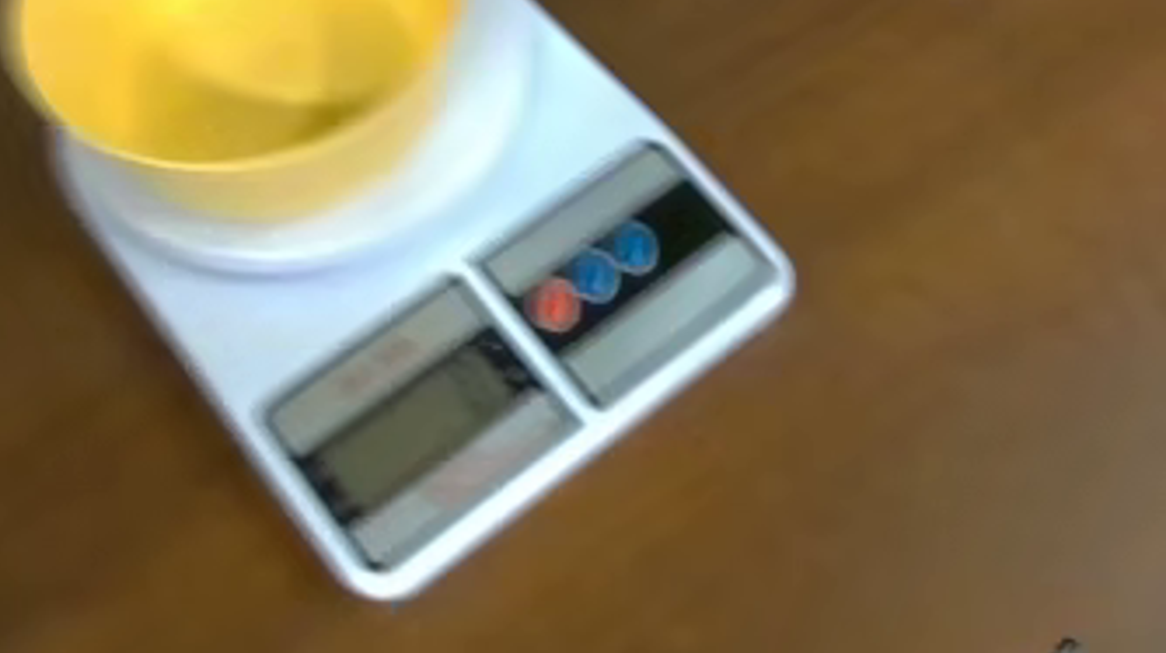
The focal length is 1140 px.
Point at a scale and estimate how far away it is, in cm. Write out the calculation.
Location: (438, 336)
Opposite edges: (203, 388), (614, 80)
Apparent size = √((614 - 203)² + (388 - 80)²) = 514 px
Real size ≈ 15.2 cm
Distance from the camera = focal length × real size / apparent size = 1140 × 15.2 / 514 = 33.7 cm
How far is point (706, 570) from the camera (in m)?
0.30
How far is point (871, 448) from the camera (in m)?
0.32
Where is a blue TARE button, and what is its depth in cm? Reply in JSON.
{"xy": [630, 242], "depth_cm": 32.8}
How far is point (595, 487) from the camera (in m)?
0.32
